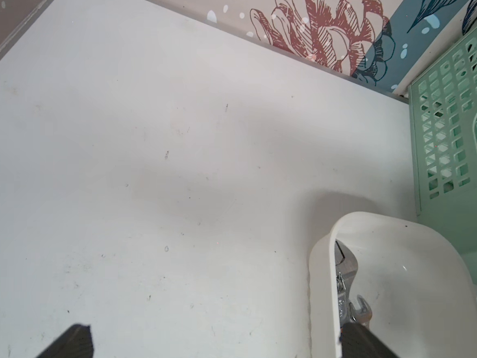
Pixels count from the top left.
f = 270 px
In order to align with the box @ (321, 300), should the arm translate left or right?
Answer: right
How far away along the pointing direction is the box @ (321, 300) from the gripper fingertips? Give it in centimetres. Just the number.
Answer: 13.1
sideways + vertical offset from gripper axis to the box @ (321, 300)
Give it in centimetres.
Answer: right by 10.5 and down by 13.7
